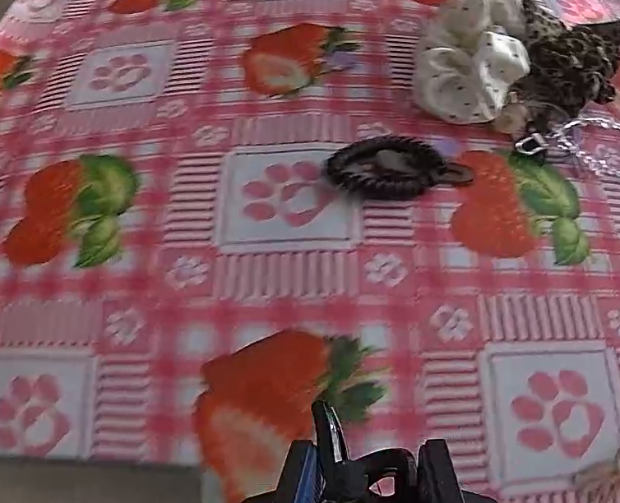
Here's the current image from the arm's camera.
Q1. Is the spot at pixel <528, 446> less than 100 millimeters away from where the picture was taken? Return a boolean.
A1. false

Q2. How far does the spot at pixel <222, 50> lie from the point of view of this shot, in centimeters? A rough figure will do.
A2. 35 centimeters

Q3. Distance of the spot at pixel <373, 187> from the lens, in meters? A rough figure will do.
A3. 0.26 meters

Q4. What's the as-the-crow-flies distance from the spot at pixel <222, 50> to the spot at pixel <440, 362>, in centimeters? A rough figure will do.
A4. 26 centimeters

